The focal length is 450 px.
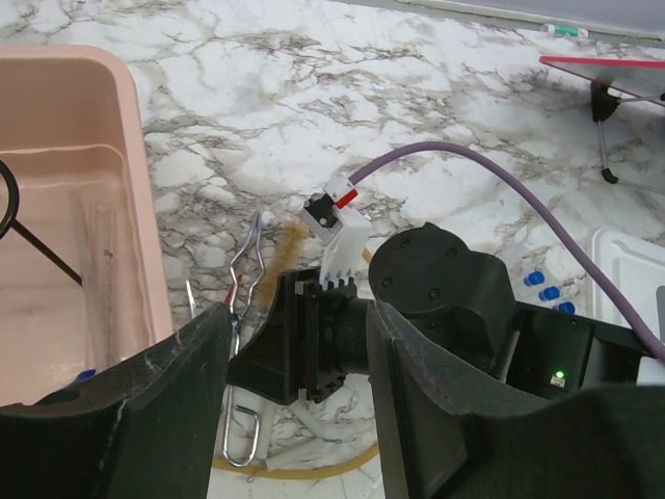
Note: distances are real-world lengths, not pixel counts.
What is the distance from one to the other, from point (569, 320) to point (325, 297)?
15.5 cm

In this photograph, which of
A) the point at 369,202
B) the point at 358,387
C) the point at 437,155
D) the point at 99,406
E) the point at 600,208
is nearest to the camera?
the point at 99,406

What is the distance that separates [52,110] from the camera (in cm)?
33.8

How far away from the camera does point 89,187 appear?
0.416 m

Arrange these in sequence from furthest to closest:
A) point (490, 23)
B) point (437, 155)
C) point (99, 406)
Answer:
point (490, 23) → point (437, 155) → point (99, 406)

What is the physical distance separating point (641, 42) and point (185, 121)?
77.7cm

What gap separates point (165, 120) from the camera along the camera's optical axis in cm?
46.3

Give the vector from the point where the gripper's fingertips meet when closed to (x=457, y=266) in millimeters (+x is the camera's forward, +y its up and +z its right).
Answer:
(88, 12, 76)

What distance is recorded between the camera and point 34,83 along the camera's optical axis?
310 millimetres

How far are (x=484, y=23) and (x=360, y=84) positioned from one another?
0.834 feet

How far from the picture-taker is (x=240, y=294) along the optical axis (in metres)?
0.429

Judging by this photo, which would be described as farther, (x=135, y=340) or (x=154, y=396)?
(x=135, y=340)

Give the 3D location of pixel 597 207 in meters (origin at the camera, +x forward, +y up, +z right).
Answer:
(0.611, 0.056, 0.358)

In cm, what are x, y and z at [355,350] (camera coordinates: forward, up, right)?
(31.3, -7.1, 1.6)

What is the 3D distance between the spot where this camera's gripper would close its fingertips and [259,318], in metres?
0.286

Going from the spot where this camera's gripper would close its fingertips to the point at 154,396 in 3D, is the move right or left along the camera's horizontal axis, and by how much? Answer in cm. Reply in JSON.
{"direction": "left", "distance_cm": 2.0}

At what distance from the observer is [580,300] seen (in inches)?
21.70

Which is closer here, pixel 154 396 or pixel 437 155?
pixel 154 396

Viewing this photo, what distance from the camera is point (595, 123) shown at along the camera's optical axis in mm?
666

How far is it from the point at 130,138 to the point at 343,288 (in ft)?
0.603

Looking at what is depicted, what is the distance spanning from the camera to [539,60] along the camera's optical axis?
24.33 inches

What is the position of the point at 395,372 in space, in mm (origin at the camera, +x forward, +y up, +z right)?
(101, -28, 14)

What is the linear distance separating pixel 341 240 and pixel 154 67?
31.2 cm

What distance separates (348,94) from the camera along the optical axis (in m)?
0.545

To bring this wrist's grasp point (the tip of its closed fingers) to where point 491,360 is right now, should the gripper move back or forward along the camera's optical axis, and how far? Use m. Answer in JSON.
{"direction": "forward", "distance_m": 0.100}

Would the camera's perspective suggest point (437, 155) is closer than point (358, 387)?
No

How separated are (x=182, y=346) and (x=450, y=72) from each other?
604 mm
